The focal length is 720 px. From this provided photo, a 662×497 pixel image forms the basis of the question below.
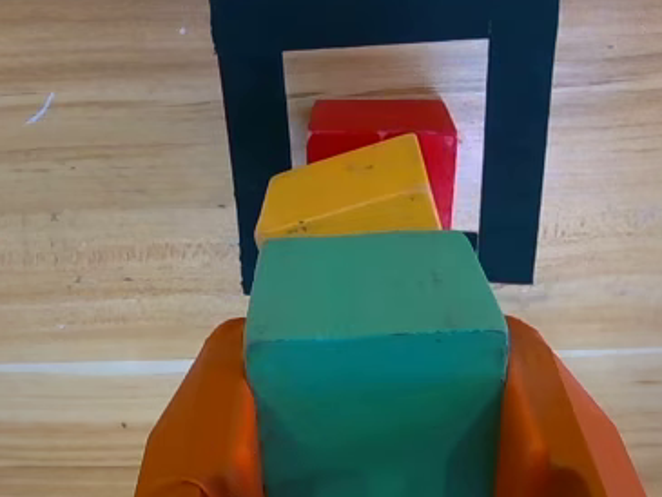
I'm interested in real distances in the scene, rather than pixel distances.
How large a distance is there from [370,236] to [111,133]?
127 mm

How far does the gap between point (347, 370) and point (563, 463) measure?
1.42 inches

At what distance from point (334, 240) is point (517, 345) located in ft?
0.132

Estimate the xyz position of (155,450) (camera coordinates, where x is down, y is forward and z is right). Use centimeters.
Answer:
(2.9, 10.2, -2.6)

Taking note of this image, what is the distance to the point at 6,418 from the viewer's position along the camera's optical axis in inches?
11.07

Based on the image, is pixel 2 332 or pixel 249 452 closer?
pixel 249 452

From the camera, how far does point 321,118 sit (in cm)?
20.7

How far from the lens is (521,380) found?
0.373 feet

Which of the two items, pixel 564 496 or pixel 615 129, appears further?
pixel 615 129

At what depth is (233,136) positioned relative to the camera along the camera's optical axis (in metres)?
0.233

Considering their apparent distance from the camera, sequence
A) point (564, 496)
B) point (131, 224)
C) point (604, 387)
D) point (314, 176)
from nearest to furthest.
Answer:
point (564, 496), point (314, 176), point (131, 224), point (604, 387)

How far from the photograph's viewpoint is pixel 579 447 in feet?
0.322

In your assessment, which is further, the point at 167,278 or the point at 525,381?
the point at 167,278

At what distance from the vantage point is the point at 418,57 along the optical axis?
0.726ft

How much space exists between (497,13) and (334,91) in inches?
2.10

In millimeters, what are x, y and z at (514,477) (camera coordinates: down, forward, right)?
(36, 110, 29)

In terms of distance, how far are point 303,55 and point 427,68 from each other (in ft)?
0.124

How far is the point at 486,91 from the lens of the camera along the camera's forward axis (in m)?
0.225

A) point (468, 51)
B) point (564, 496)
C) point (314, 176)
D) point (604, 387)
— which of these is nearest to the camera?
point (564, 496)

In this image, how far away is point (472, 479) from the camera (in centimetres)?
12.2

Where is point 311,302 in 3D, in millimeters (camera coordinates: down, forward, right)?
(9, 122, -3)

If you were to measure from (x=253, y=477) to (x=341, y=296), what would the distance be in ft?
0.112

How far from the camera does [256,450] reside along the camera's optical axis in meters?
0.116
